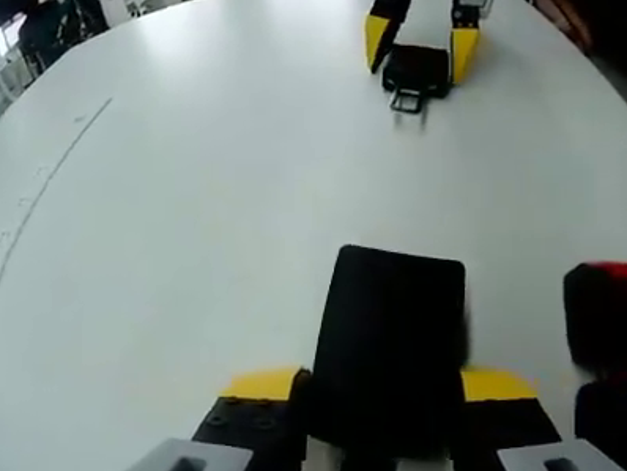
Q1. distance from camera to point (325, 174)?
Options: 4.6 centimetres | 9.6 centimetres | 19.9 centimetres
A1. 19.9 centimetres

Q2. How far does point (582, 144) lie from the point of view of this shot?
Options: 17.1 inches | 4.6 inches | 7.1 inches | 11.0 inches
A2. 7.1 inches

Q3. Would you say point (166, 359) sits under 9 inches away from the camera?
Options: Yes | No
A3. Yes

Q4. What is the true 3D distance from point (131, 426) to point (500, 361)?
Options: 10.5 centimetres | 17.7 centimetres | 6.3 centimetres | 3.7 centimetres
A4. 17.7 centimetres

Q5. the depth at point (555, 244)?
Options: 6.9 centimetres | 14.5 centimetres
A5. 14.5 centimetres

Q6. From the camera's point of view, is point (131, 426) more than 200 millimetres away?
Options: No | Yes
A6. No

